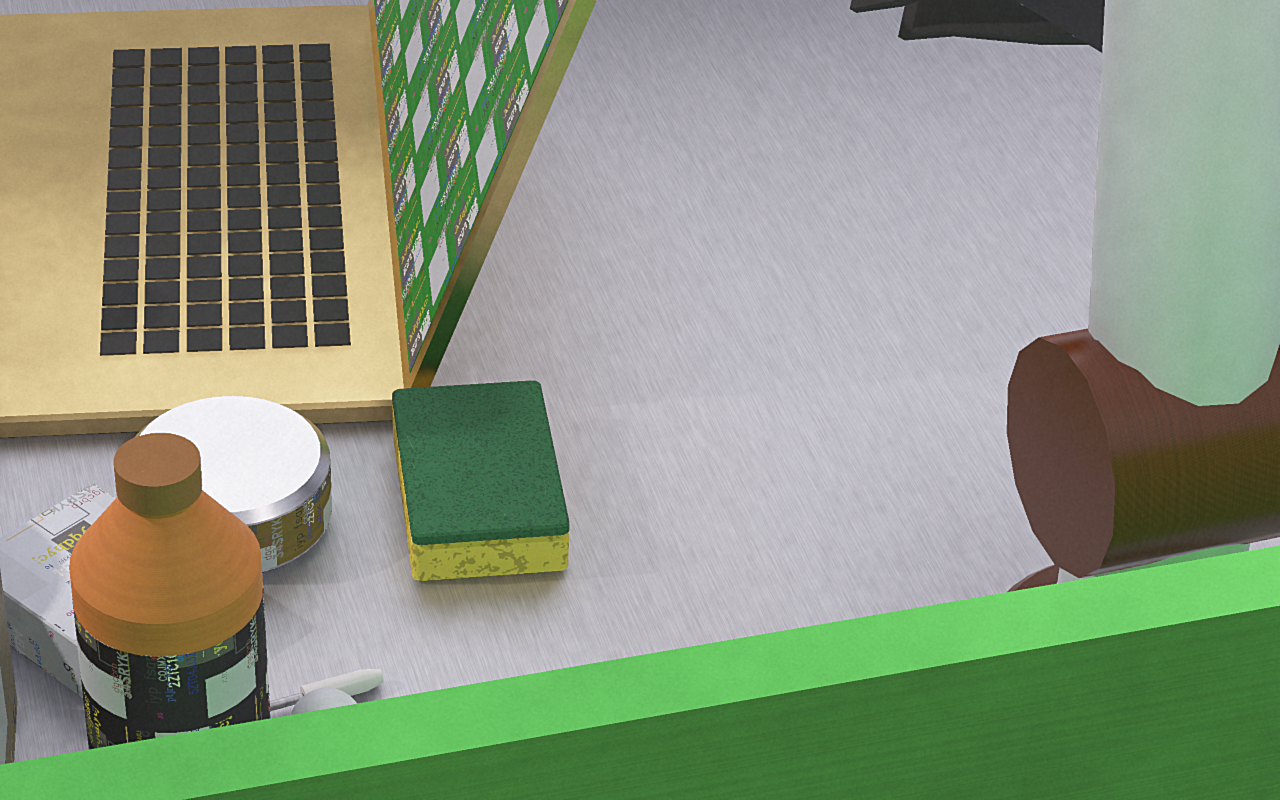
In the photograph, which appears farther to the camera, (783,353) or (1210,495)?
(783,353)

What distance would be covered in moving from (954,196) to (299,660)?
45.5 cm

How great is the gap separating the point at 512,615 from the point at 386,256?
24.5cm

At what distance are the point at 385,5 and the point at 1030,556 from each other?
486mm

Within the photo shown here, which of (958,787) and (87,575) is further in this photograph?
(87,575)

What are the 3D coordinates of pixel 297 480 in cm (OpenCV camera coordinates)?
(-14.0, 3.3, 117.8)

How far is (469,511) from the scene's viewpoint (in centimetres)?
118.0

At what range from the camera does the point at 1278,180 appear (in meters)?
0.983

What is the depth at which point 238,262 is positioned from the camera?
4.387 ft

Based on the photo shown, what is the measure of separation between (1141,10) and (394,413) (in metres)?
0.412

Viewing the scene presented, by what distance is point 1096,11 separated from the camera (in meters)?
1.146

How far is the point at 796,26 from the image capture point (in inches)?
61.20

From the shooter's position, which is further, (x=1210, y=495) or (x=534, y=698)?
(x=1210, y=495)

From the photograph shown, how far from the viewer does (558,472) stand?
47.37 inches

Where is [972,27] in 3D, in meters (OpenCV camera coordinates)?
(0.142, -0.159, 1.232)

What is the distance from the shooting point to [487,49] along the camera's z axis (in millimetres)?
1263

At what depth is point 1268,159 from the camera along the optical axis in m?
0.975
